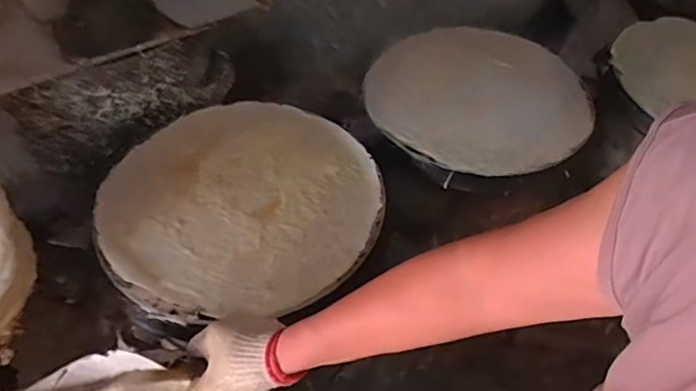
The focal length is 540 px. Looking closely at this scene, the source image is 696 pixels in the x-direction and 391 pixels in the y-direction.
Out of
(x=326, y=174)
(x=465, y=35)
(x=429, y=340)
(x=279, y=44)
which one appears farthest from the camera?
(x=279, y=44)

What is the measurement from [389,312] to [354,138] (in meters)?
0.40

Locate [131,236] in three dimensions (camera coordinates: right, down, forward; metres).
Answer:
(-0.281, 0.053, 0.721)

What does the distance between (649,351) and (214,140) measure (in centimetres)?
68.0

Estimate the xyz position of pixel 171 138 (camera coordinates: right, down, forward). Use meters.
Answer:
(-0.261, -0.084, 0.826)

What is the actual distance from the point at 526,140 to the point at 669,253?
0.61 m

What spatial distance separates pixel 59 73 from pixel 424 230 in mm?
647

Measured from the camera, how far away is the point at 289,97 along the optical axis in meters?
1.59

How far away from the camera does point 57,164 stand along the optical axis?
102.8cm

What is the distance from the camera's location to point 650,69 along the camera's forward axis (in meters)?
1.00

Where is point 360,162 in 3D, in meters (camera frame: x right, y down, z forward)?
(0.019, -0.050, 0.820)

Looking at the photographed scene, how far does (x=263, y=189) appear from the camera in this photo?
2.524ft

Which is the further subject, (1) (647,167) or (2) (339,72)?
(2) (339,72)

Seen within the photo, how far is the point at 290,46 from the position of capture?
1.52 meters

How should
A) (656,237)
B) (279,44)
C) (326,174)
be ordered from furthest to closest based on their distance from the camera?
(279,44) > (326,174) > (656,237)

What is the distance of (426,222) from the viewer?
39.09 inches

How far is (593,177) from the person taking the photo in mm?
1053

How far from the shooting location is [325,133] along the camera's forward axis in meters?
0.84

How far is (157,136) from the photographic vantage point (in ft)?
2.70

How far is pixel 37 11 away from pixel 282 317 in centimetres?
65.4

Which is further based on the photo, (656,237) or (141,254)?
(141,254)

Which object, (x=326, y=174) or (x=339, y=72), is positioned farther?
(x=339, y=72)

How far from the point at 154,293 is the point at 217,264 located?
8.0cm
